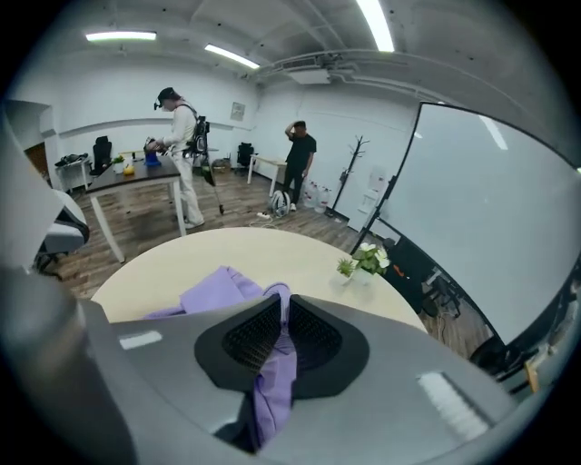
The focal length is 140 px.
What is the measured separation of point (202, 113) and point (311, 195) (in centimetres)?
380.0

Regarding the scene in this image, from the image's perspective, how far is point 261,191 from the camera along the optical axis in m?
3.18

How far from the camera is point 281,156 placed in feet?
11.80

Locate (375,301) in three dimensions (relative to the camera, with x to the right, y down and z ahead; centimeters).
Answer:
(29.2, 24.6, 38.2)

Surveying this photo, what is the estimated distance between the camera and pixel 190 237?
0.42 meters

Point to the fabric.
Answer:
(274,368)

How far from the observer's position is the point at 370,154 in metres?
2.21

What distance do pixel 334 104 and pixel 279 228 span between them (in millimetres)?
3006

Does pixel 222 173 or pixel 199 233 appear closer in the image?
pixel 199 233

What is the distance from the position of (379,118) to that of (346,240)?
2443mm

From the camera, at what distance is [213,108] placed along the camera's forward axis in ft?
9.45

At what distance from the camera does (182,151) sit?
1.15 meters

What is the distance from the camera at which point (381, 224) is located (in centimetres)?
245.2

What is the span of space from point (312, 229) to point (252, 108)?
4.54 meters

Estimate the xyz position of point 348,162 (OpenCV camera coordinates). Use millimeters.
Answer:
(1232, -1361, 2521)

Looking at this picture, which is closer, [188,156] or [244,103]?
[188,156]

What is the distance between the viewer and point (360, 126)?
217.5cm

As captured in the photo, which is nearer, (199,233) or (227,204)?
(199,233)
